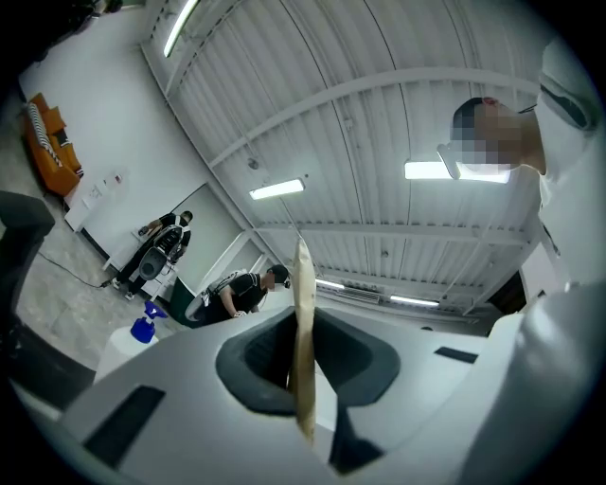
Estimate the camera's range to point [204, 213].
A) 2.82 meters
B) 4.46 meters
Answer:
A
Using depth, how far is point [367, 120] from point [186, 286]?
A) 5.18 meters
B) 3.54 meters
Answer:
B
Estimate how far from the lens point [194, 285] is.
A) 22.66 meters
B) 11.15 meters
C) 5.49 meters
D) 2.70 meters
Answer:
D
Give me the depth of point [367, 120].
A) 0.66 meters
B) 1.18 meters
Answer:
B
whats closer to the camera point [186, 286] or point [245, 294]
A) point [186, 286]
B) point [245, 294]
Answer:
B
